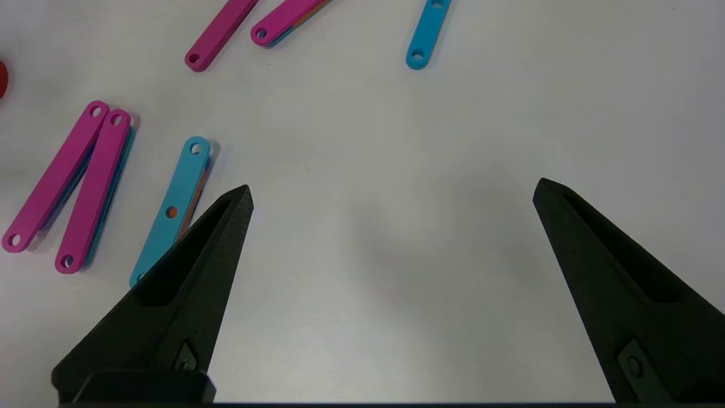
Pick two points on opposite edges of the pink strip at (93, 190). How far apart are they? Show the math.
Actual span ≈ 12.8 cm
Edges: (65, 273), (122, 110)
Span in the image = √((122 − 65)² + (273 − 110)²) = 173 px
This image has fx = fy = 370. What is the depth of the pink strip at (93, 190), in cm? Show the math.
Depth = focal length × actual span ÷ span in the image = 370 × 12.8 ÷ 173 = 27.4 cm
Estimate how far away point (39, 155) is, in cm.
29.7
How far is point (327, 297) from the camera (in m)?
0.250
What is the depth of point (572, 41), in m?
0.284
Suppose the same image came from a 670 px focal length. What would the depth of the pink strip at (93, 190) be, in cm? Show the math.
Depth = focal length × actual span ÷ span in the image = 670 × 12.8 ÷ 173 = 49.6 cm
